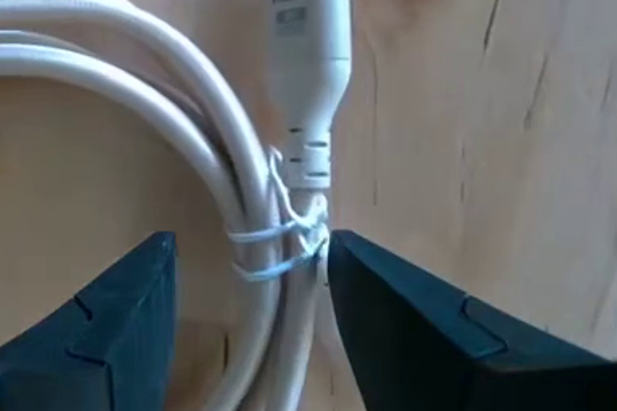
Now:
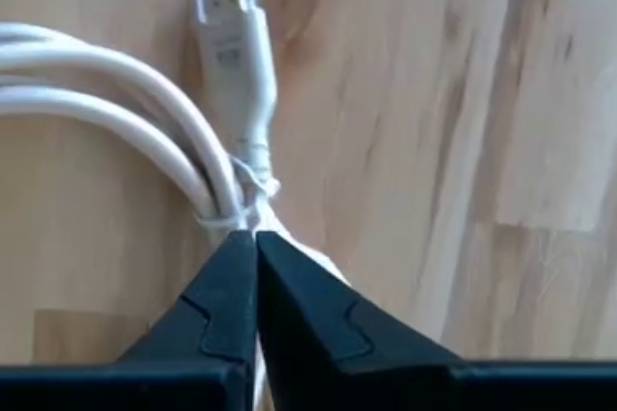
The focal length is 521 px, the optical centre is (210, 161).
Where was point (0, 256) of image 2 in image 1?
[51, 239]
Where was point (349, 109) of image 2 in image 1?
[500, 54]
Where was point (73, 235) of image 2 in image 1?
[133, 216]
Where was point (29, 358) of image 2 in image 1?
hidden
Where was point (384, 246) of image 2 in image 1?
[549, 246]
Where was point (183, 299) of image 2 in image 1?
on the gripper
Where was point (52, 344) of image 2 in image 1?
hidden
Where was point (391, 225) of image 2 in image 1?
[560, 217]
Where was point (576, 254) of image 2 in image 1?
out of view
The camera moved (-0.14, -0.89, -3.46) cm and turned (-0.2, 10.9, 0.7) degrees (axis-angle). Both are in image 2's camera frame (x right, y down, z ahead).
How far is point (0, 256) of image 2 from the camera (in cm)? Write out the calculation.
In image 1: (51, 239)
Lens distortion: small
Corrected for the turn = (51, 239) rotated by (0.2, -10.9, -0.7) degrees = (-64, 246)
Parallax in x = -64 − 0 = -64 px
Pixels from centre = -64 − 210 = -274 px
Depth = (focal length × move right − pixels from centre × move ahead) ÷ parallax = (521 × (-0.14) − (-274) × (-3.46)) ÷ (-64) = (-72.94 − 948.04) ÷ (-64) = -1020.98 ÷ (-64) = 16.0 cm
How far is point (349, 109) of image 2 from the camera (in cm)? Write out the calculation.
In image 1: (500, 54)
Lens distortion: small
Corrected for the turn = (500, 54) rotated by (0.2, -10.9, -0.7) degrees = (380, 58)
Parallax in y = 58 − 109 = -51 px
Pixels from centre = 58 − 161 = -103 px
Depth = (focal length × move down − pixels from centre × move ahead) ÷ parallax = (521 × (-0.89) − (-103) × (-3.46)) ÷ (-51) = (-463.69 − 356.38) ÷ (-51) = -820.07 ÷ (-51) = 16.1 cm
